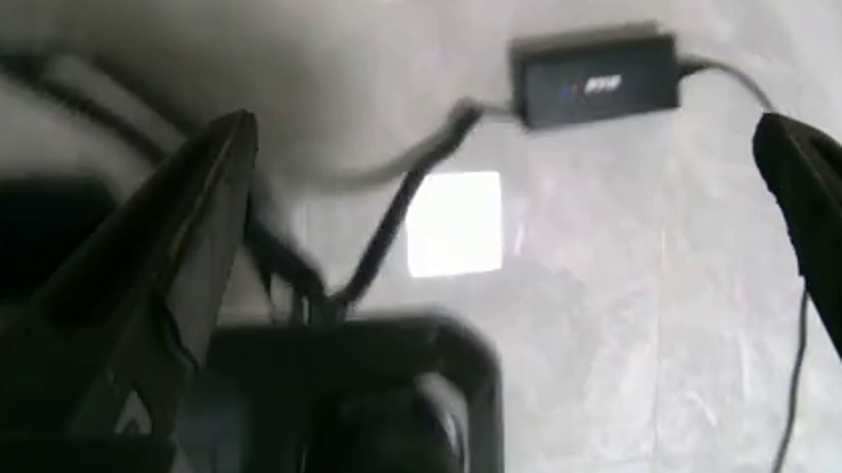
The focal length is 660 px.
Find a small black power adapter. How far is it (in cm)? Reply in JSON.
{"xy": [596, 75], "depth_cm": 79.3}
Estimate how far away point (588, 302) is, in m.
0.907
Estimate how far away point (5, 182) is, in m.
0.522
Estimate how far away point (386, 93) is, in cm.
80.7
